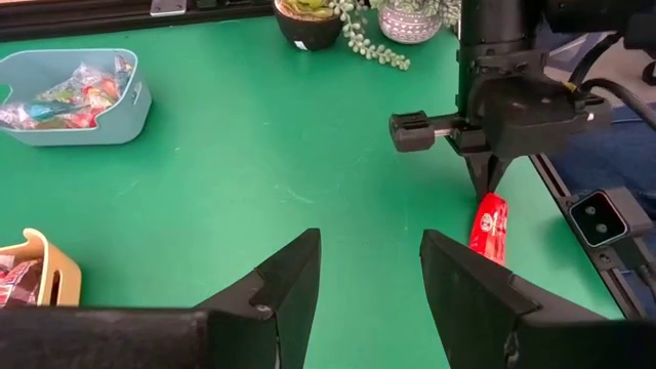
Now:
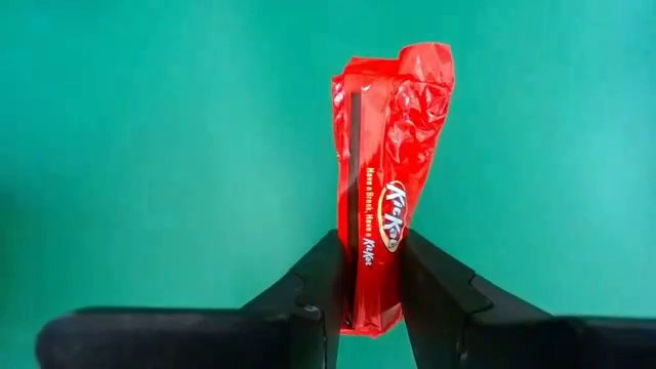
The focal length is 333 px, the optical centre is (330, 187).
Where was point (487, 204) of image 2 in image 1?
[366, 271]
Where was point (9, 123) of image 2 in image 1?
[120, 238]
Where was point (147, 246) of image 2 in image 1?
[186, 300]
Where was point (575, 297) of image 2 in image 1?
[413, 319]
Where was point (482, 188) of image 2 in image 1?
[363, 263]
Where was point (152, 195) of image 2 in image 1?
[191, 272]
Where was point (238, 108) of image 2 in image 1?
[239, 227]
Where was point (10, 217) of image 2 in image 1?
[115, 287]
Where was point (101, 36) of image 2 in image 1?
[172, 194]
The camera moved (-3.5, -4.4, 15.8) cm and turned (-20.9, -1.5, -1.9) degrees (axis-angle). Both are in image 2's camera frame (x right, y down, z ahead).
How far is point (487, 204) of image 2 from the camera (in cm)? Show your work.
Match in image 1: (366, 271)
Lens distortion: small
With the camera's turn undone = (366, 271) rotated by (20.9, 1.5, 1.9) degrees = (373, 149)
Disparity in x = 373 − 487 = -114 px
Pixels from centre = 373 − 330 = 43 px
Depth = (focal length × move right − pixels from centre × move ahead) / disparity = (333 × (-3.5) − 43 × 15.8) / (-114) = (-1165.5 − 679.4) / (-114) = -1844.9 / (-114) = 16.2 cm
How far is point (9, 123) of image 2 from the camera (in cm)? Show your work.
Match in image 1: (120, 238)
Lens distortion: small
With the camera's turn undone = (120, 238) rotated by (20.9, 1.5, 1.9) degrees = (129, 108)
Disparity in x = 129 − 9 = 120 px
Pixels from centre = 129 − 330 = -201 px
Depth = (focal length × move right − pixels from centre × move ahead) / disparity = (333 × (-3.5) − (-201) × 15.8) / 120 = (-1165.5 − (-3175.8)) / 120 = 2010.3 / 120 = 16.8 cm
